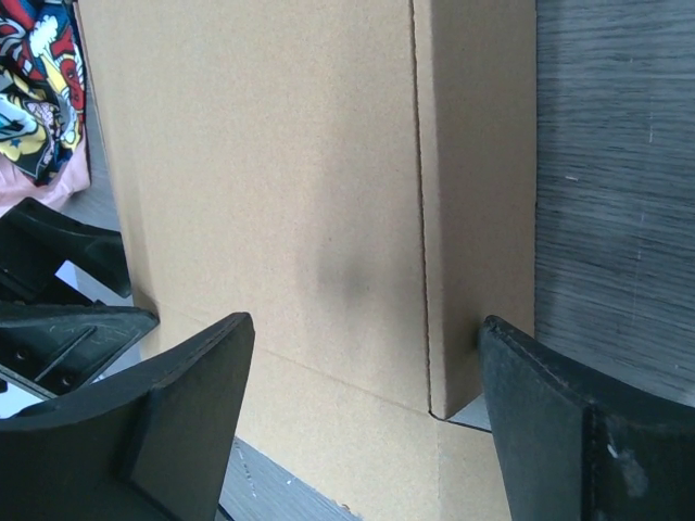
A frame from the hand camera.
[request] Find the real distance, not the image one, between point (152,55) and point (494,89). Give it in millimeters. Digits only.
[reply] 167
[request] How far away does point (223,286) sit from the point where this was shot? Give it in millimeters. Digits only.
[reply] 219
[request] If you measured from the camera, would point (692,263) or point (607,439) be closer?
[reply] point (607,439)
